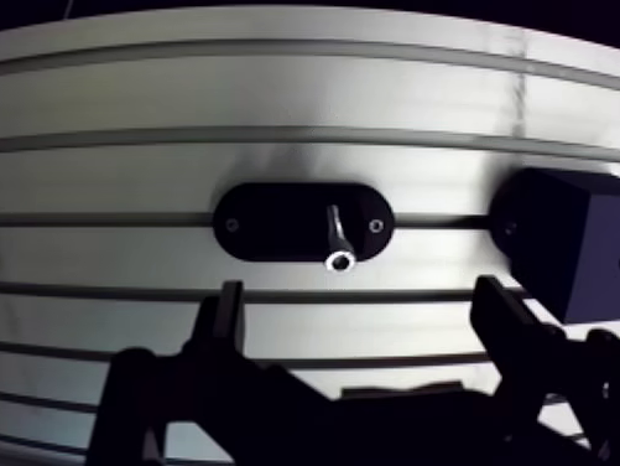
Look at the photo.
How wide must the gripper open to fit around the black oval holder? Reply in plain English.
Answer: It's about 1.7 inches across.
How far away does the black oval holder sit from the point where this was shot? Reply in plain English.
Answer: The depth is 10.3 inches.
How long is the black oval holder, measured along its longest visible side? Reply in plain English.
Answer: close to 4.1 inches
